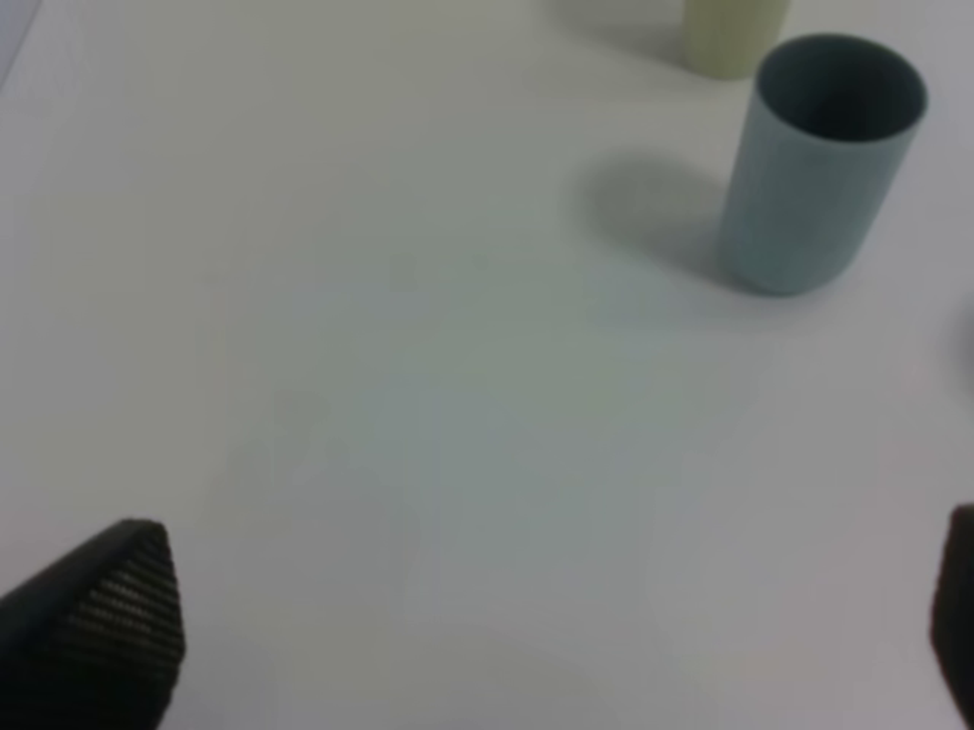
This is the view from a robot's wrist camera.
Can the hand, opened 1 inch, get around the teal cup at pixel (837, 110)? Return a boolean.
false

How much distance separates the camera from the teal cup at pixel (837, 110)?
Somewhere near 43.0 centimeters.

